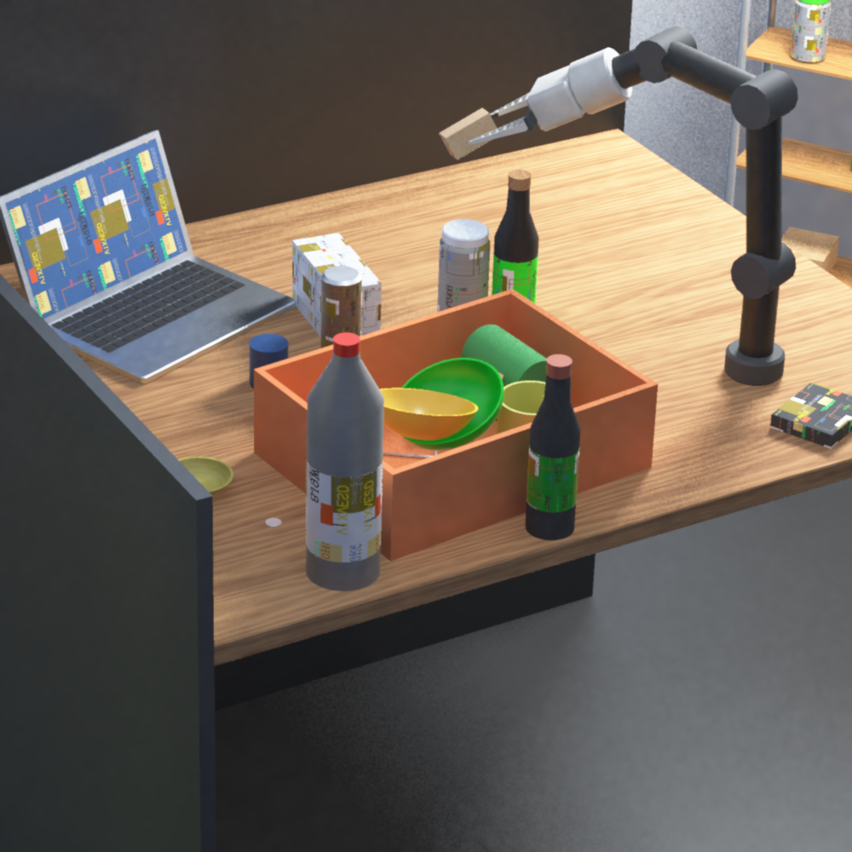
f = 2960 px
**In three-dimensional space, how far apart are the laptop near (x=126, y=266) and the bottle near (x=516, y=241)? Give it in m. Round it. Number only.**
0.6

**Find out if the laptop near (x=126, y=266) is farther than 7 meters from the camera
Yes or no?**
no

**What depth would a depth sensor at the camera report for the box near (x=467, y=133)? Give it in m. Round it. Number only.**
4.1

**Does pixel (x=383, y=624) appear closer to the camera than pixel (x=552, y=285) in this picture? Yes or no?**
no

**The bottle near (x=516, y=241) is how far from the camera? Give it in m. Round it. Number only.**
3.9

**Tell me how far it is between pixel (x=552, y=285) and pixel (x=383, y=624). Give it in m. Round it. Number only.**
0.9

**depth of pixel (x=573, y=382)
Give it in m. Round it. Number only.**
3.8

